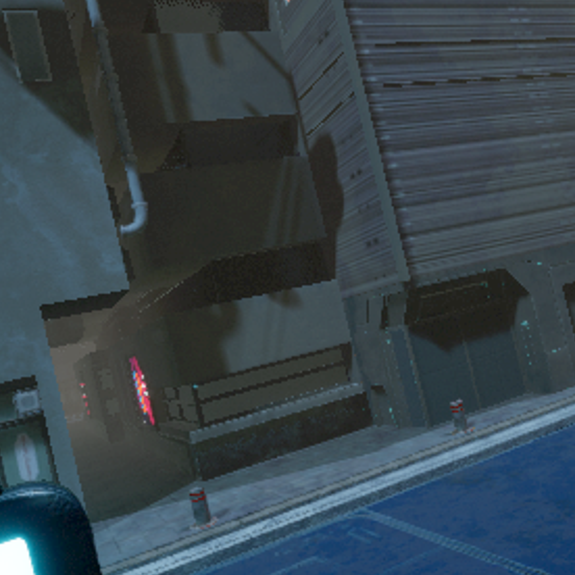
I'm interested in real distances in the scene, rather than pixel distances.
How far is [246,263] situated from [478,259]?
522 cm

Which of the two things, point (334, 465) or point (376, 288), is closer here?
point (334, 465)

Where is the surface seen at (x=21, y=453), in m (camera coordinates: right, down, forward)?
(-4.41, 2.82, 11.84)

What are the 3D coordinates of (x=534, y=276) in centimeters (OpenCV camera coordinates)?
(535, -24, 1380)

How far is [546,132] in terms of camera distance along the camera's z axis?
14480 mm

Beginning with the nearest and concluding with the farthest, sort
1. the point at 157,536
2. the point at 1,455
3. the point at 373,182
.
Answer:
the point at 157,536
the point at 1,455
the point at 373,182

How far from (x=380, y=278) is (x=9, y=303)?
6.83 meters

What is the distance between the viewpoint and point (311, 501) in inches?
410

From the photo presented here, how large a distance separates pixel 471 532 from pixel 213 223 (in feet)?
43.4

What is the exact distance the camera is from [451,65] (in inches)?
543

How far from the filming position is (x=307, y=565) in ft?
6.25

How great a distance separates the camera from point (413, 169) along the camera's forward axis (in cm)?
1312

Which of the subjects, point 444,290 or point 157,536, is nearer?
point 157,536

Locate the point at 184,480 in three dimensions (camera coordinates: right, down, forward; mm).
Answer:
(-2117, 4147, 14569)

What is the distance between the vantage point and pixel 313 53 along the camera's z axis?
1447 cm

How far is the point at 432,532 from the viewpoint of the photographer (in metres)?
1.89

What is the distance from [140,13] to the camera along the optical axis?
15984 mm

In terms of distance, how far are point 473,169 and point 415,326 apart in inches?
138

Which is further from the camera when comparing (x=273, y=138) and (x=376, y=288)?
(x=273, y=138)

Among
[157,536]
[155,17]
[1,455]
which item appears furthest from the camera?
[155,17]

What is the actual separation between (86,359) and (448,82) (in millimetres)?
19779

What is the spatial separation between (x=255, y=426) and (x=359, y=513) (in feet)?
40.4

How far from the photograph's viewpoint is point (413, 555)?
5.78 ft
